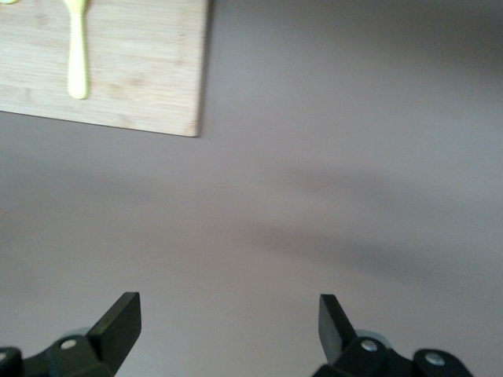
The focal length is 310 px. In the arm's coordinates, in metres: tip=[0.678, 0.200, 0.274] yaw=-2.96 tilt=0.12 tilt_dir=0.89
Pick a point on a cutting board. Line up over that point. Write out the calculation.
Cutting board: at (145, 45)
Spot straight below the gripper: (261, 195)
Error right in the image ≈ -0.148 m
Error up in the image ≈ 0.201 m
Image right, in the arm's axes = (cos(yaw), sin(yaw)) = (cos(-2.96), sin(-2.96)) = (-0.984, -0.181)
Image up, in the arm's axes = (-sin(yaw), cos(yaw)) = (0.181, -0.984)
Move = error right × image right + error up × image up = -0.148 × (-0.984, -0.181) + 0.201 × (0.181, -0.984) = (0.182, -0.171) m
Target = tip + move = (0.678, 0.200) + (0.182, -0.171) = (0.860, 0.029) m
Distance to move = √(0.182² + (-0.171)²) = 0.250 m
Lined up before the move (within 0.02 m)? 0.250 ≥ 0.02, so no
